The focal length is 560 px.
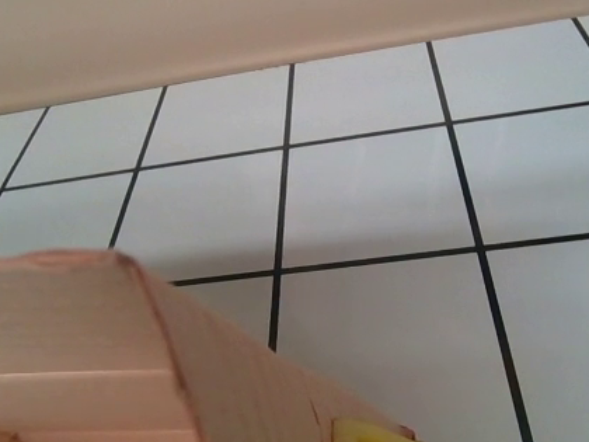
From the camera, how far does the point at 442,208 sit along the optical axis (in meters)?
0.285

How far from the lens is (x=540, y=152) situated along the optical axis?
29.8cm

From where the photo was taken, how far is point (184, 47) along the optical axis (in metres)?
0.447

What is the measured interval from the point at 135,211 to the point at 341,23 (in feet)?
0.695

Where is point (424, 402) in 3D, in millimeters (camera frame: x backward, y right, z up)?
(-215, 52, -72)

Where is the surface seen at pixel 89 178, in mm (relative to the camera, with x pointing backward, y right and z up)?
(-372, -135, 27)

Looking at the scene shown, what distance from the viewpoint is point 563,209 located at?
10.50 inches

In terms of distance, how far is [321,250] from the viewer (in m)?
0.283

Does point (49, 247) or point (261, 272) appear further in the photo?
point (49, 247)

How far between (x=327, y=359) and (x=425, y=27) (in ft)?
0.919

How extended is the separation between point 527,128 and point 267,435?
0.971ft

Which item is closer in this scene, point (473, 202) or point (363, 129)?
point (473, 202)

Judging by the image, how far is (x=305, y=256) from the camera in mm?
283

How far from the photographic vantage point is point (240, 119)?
0.381 meters

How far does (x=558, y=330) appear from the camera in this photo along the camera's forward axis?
0.732 ft

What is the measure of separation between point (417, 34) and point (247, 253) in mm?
226

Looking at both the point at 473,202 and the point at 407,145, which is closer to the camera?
the point at 473,202
